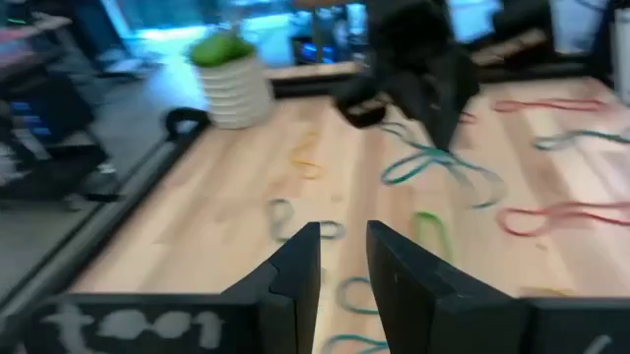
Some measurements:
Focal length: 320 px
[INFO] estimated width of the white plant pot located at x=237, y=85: 12.2 cm
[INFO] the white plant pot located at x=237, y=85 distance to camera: 58.6 cm
